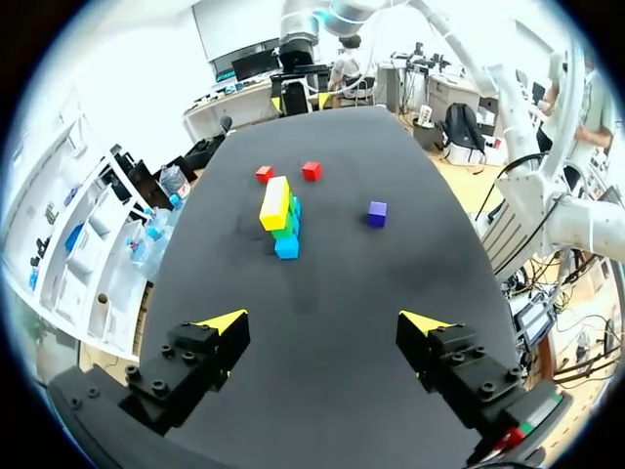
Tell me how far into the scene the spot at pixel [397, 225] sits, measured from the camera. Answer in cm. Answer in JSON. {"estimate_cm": 34.8}
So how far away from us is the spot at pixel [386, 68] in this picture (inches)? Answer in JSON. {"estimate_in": 80.9}
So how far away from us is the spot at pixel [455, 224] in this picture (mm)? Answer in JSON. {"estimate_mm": 330}
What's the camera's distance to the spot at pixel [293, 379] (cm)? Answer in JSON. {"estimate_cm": 22.6}
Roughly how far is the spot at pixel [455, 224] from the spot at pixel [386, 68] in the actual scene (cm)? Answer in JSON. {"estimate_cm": 300.2}
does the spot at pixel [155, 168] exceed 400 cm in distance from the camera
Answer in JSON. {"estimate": false}
